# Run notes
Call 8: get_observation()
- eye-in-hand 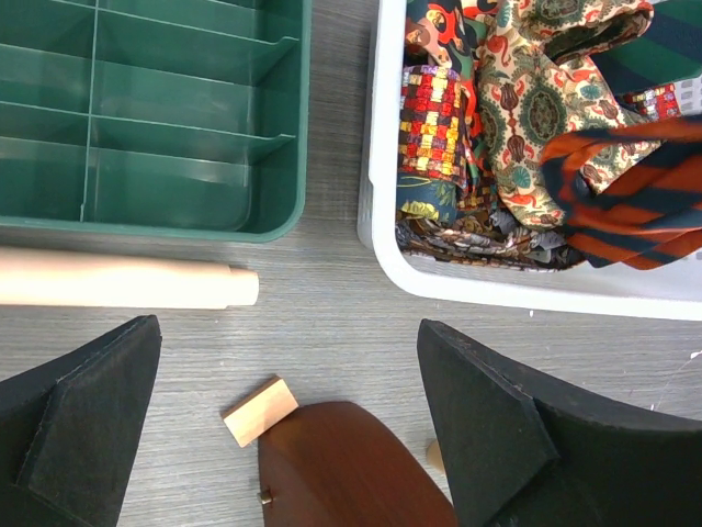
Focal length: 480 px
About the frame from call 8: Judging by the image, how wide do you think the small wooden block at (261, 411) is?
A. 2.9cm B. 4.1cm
A
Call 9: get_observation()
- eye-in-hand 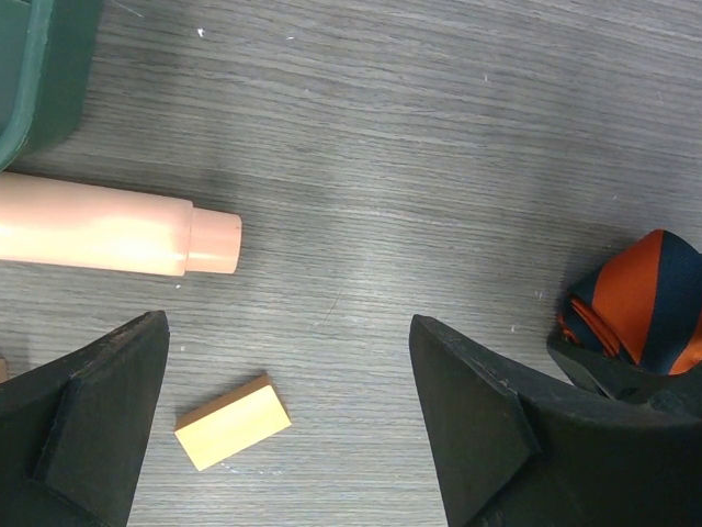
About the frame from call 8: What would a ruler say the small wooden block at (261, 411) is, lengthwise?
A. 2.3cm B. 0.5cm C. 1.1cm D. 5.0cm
D
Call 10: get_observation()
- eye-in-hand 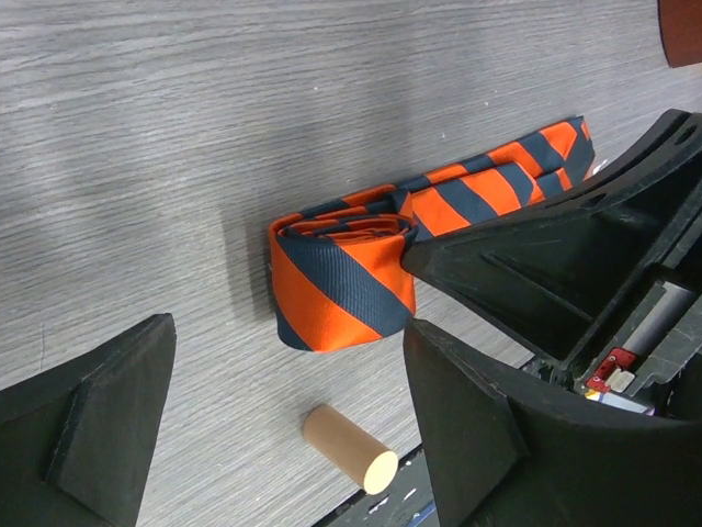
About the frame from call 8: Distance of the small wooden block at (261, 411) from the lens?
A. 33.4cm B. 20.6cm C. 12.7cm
A
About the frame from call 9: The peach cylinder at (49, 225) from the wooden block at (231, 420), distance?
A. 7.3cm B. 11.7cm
B
